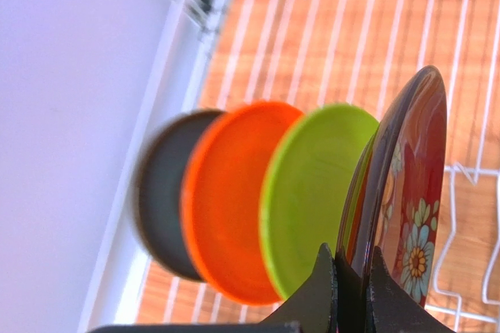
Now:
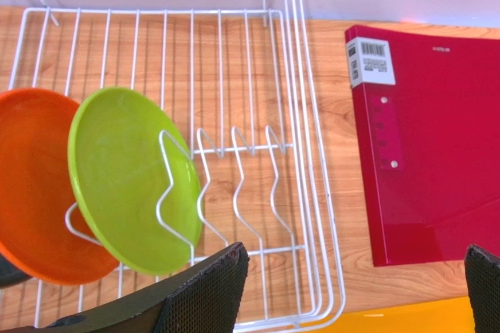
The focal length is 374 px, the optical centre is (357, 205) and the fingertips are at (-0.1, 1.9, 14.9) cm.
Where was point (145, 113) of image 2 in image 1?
[358, 126]
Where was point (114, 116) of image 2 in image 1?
[328, 134]
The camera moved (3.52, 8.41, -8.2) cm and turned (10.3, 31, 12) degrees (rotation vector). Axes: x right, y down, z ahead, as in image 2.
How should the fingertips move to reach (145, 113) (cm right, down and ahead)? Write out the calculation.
In image 1: (358, 126)
Lens distortion: small
Corrected for the turn = (358, 126) rotated by (-10.3, -31, -12) degrees = (125, 214)
Shift in y = 214 - 113 = 101 px
Pixels from centre = 214 - 205 = 9 px
Depth = (focal length * move down - pixels from centre * move ahead) / shift = (374 * 8.41 - 9 * (-8.2)) / 101 = (3145.34 - (-73.8)) / 101 = 3219.14 / 101 = 31.9 cm
Right of the camera: about -18.3 cm
Down from the camera: about -8.0 cm
Offset = (right, down, depth) - fingertips = (-18.3, -8.0, 31.9) - (-0.1, 1.9, 14.9) = (-18.2, -9.9, 17.0) cm
If I closed now, would that point be between the fingertips? no
